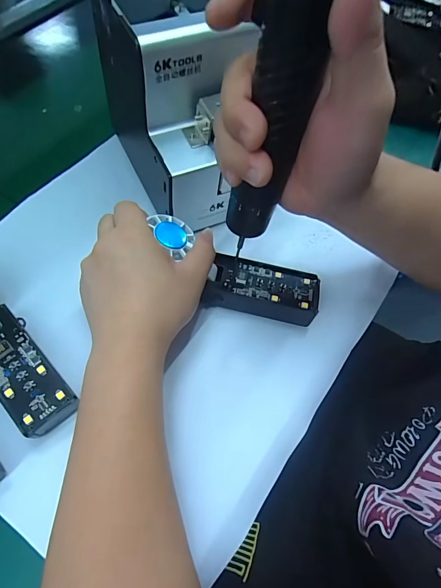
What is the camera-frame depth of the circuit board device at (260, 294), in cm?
30.9
